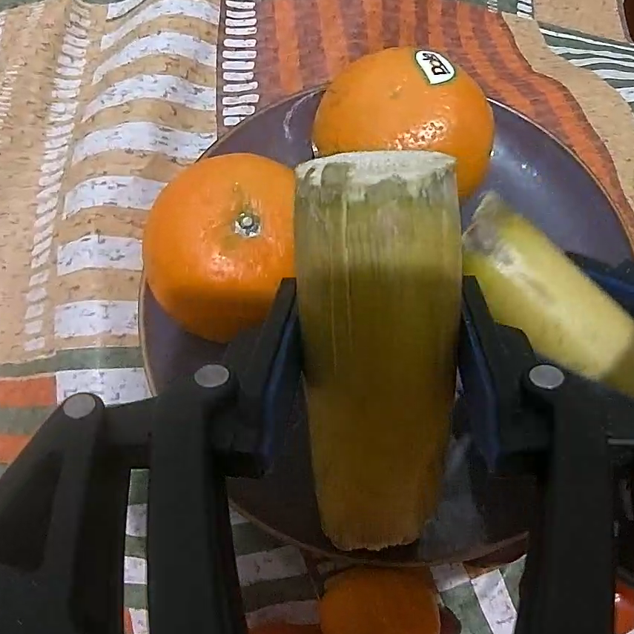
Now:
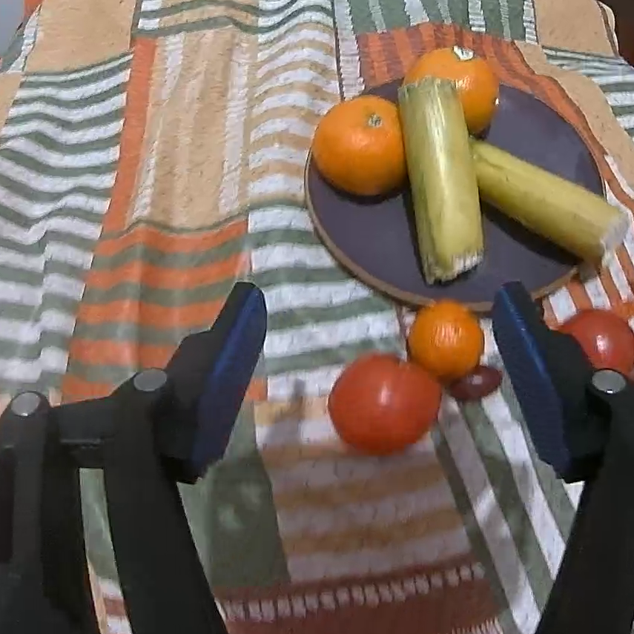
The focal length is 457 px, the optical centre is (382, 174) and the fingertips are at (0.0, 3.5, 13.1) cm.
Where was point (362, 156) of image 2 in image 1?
[223, 295]
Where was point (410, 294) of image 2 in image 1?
[314, 548]
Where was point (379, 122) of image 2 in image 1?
[255, 227]
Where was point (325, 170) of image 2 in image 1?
[162, 302]
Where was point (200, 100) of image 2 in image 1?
[7, 128]
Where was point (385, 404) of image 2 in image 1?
out of view
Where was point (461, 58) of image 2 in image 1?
[431, 79]
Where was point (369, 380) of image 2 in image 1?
out of view
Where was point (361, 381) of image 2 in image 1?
out of view
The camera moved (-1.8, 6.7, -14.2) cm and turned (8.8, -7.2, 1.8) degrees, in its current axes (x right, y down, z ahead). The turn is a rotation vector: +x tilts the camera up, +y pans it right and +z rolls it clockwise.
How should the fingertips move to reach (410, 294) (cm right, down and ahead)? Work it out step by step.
Match in image 1: (314, 548)
Lens distortion: too large to triangulate
Depth: about 23.1 cm
Right of the camera: about 1.5 cm
Down from the camera: about 6.2 cm
From the fingertips = (right, down, depth) - fingertips = (1.5, 6.2, 23.1) - (0.0, 3.5, 13.1) = (1.5, 2.7, 10.0) cm
Between the fingers? no
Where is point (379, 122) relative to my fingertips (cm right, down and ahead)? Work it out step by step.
Match in image 1: (255, 227)
Lens distortion: small
Without the rotation = (255, 227) rotated by (-8.8, 7.2, -1.8) degrees = (315, 301)
Disparity in y = 301 - 122 = 179 px
Pixels from centre = 301 - 174 = 127 px
Depth = (focal length * move down - pixels from centre * move ahead) / disparity = (457 * 6.7 - 127 * (-14.2)) / 179 = (3061.9 - (-1803.4)) / 179 = 4865.3 / 179 = 27.2 cm
Right of the camera = (x - centre x) * depth / focal length = (379 - 382) * 27.2 / 457 = -0.2 cm
Down from the camera = (y - centre y) * depth / focal length = (122 - 174) * 27.2 / 457 = -3.1 cm
From the fingertips = (right, down, depth) - fingertips = (-0.2, -3.1, 27.2) - (0.0, 3.5, 13.1) = (-0.2, -6.6, 14.1) cm
Between the fingers? no
